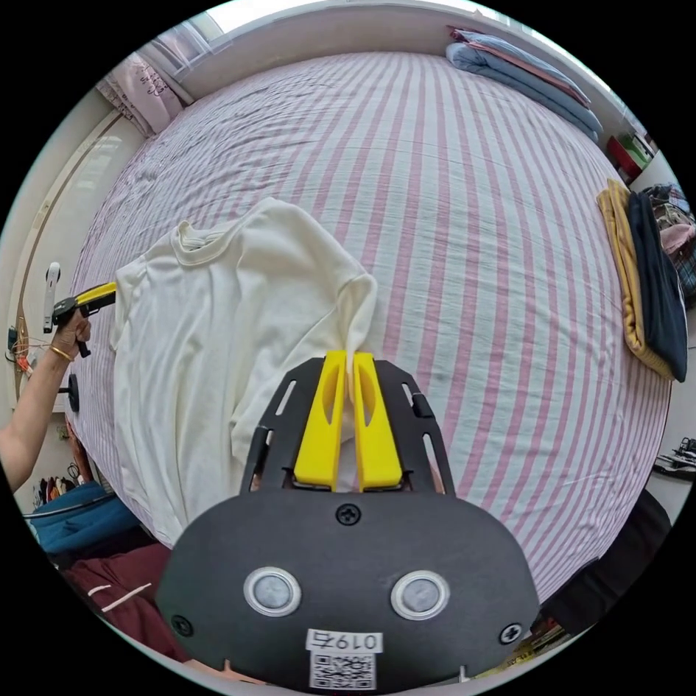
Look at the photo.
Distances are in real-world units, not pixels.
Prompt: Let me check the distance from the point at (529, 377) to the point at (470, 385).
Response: 6.6 centimeters

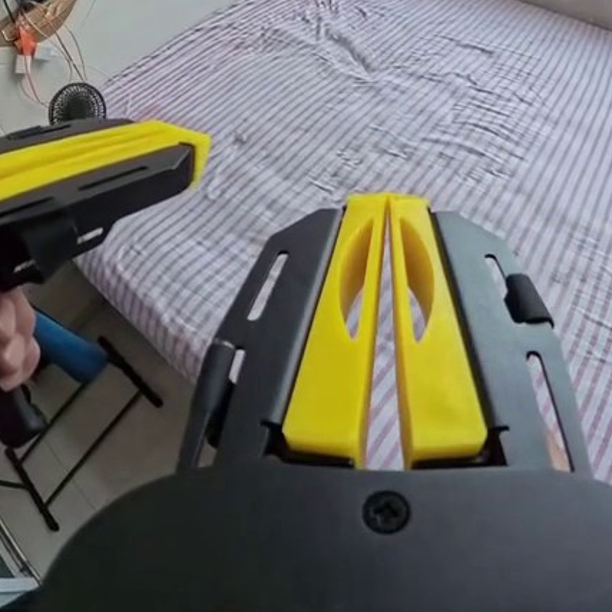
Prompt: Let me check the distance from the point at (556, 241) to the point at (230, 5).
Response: 164.9 centimeters

